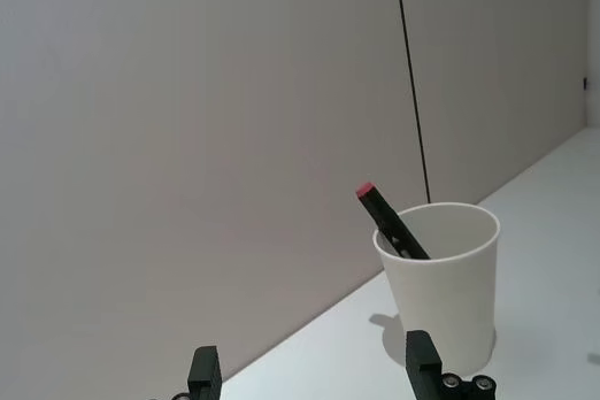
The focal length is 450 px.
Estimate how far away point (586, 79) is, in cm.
73.8
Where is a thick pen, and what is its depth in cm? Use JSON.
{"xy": [391, 227], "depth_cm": 34.7}
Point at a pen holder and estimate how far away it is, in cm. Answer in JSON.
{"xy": [443, 293], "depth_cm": 31.1}
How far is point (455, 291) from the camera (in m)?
0.309
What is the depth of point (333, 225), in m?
0.458
